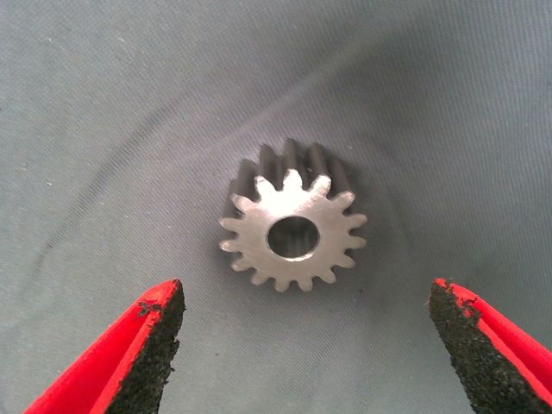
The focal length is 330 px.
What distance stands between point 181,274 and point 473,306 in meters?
0.100

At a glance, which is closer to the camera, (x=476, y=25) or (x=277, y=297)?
(x=476, y=25)

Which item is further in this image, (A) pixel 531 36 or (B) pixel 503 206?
(B) pixel 503 206

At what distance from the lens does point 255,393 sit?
17.2 centimetres

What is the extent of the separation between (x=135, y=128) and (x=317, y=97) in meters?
0.056

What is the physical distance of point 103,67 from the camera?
9.3 cm

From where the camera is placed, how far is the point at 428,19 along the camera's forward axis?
0.287 ft

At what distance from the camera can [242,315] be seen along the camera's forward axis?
0.142m

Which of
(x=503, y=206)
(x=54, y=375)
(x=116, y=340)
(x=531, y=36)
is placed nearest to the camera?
(x=116, y=340)

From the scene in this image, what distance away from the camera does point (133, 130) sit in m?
0.102

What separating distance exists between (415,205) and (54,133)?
120 millimetres

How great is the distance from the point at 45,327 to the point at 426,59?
0.180 metres

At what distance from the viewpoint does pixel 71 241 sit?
0.122 metres

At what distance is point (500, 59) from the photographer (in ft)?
0.304

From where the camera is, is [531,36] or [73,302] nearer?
[531,36]

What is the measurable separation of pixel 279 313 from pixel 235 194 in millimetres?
74

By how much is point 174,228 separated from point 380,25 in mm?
91

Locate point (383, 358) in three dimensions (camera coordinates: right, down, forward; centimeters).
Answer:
(5.0, 6.9, 15.7)

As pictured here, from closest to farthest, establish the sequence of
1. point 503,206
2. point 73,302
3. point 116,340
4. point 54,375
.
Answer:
point 116,340 < point 503,206 < point 73,302 < point 54,375

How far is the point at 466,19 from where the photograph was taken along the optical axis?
0.287ft

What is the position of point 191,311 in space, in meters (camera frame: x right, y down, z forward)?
(-0.037, 0.042, 0.141)

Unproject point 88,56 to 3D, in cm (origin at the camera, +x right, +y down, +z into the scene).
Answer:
(-5.3, -4.4, 9.1)

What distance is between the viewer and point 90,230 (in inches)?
4.72
